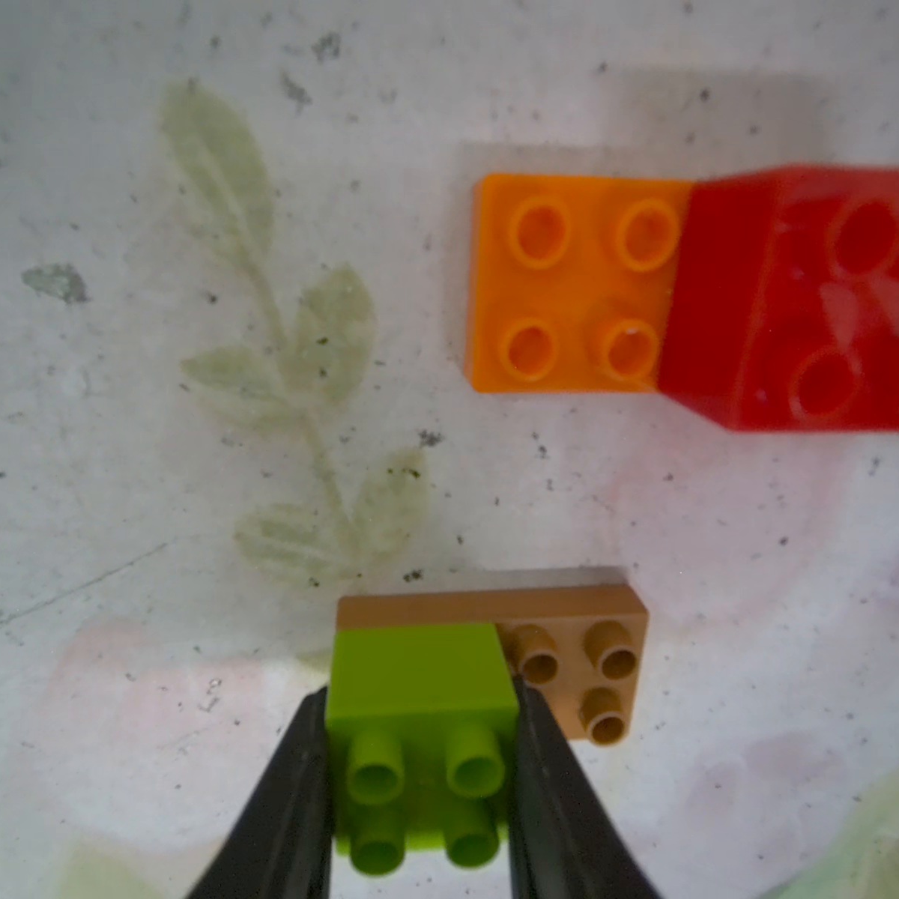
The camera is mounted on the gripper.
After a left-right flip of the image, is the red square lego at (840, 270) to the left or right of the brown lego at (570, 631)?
Left.
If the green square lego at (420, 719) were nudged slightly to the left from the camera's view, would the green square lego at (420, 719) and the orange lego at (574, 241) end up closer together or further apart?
Further apart.
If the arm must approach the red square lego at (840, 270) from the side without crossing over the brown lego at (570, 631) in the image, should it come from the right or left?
Right.
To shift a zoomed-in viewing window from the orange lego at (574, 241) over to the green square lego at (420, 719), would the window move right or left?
Left.
